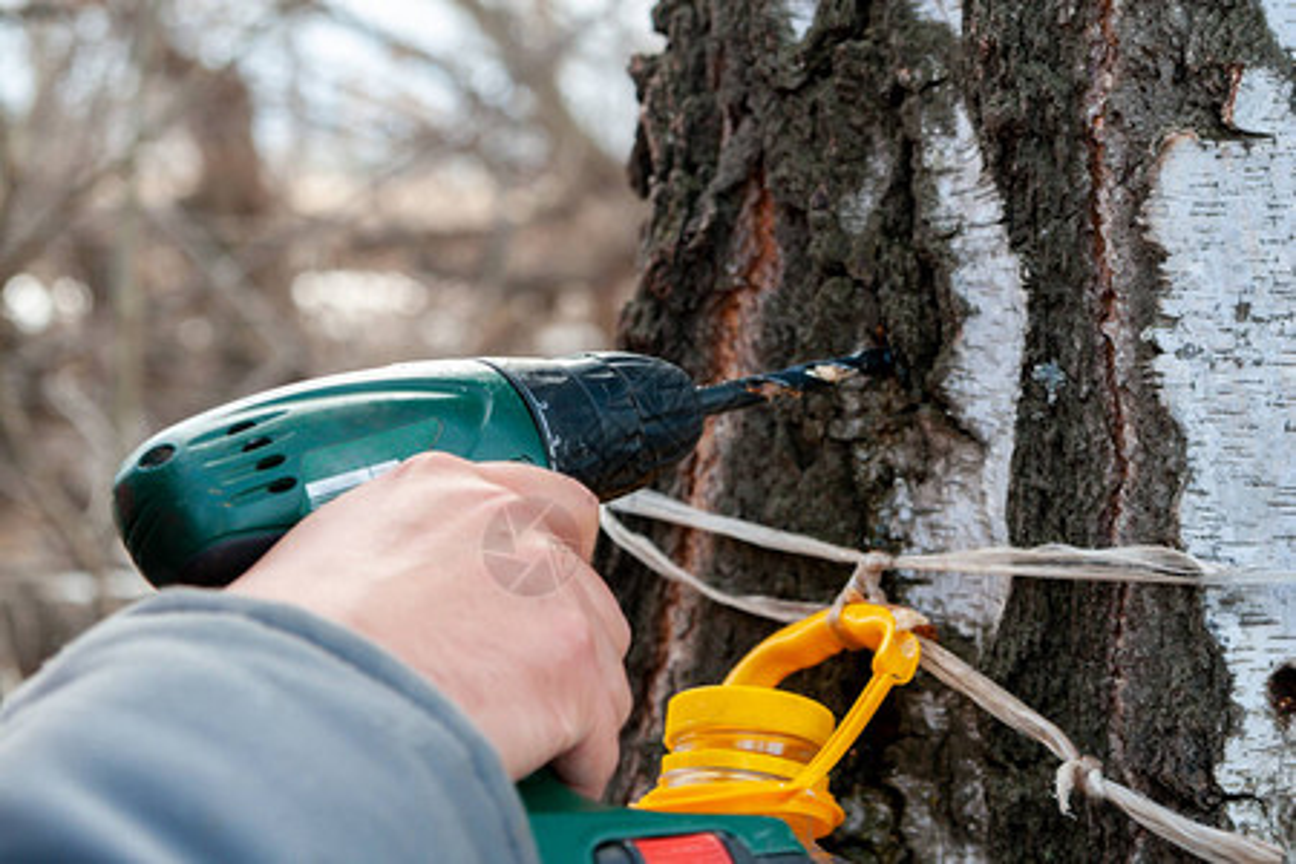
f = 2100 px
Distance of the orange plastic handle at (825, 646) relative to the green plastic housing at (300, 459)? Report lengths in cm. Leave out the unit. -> 18.9
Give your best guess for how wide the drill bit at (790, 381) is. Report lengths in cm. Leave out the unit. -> 0.8
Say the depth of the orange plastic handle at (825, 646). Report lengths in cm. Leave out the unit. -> 70.0
